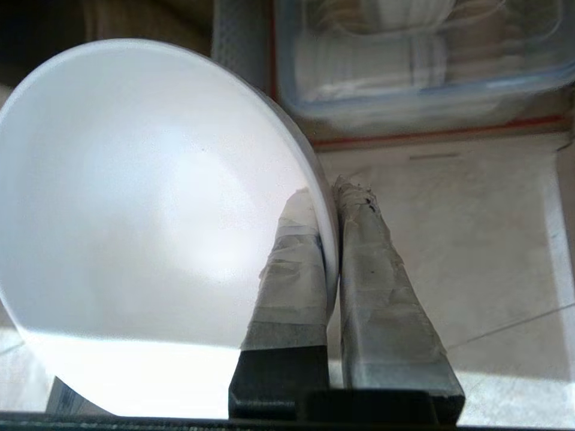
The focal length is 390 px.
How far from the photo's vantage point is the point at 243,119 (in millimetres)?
131

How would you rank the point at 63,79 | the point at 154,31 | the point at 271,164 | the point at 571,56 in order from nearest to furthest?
the point at 63,79 < the point at 271,164 < the point at 571,56 < the point at 154,31

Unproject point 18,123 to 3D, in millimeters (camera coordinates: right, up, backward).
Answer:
(-80, 28, -117)

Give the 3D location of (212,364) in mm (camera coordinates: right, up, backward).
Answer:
(-28, -56, -145)

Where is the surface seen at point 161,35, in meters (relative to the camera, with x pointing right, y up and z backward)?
(-0.147, 0.212, -0.458)

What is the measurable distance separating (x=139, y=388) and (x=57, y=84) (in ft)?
0.336

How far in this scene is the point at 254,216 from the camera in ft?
0.498

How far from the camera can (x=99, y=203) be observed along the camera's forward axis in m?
0.150

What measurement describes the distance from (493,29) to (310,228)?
40.9 centimetres

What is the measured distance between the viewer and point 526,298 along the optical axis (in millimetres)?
599

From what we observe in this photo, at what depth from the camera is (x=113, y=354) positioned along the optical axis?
0.469 feet

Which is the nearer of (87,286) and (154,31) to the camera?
(87,286)

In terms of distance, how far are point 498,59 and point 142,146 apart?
1.173 ft

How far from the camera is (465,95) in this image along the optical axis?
1.211 ft

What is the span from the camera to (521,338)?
598 millimetres

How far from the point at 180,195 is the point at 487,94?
32.6 cm

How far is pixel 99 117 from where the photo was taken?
0.132 metres

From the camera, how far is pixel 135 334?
0.151 m

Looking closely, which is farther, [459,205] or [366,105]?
[459,205]

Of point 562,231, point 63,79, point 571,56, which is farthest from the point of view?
point 562,231

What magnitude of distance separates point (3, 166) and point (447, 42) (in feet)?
1.378

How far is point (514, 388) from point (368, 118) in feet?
1.639
